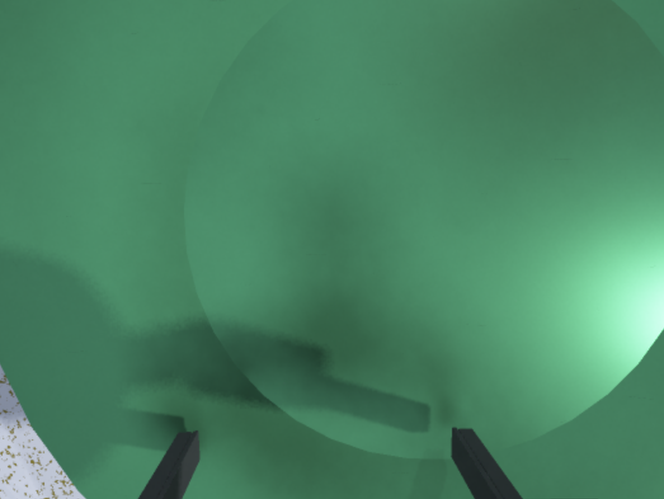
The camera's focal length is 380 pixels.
**Question:** please estimate depth for the spot at x=380, y=107
**Answer:** About 0.110 m from the camera.

**Question:** What's the range from the camera to the plate at x=356, y=239?
**Answer:** Depth: 0.114 m.

**Question:** From this vantage point, how far off is the spot at x=255, y=76?
**Answer:** Looks like 0.109 m.

**Question:** Give the depth of the spot at x=170, y=382 relative to the camera.
**Answer:** The depth is 0.113 m.

**Question:** distance camera the spot at x=637, y=278
**Answer:** Estimated at 0.116 m.

**Question:** What depth does the camera see the spot at x=649, y=42 at?
**Answer:** The spot at x=649, y=42 sits about 0.109 m away.

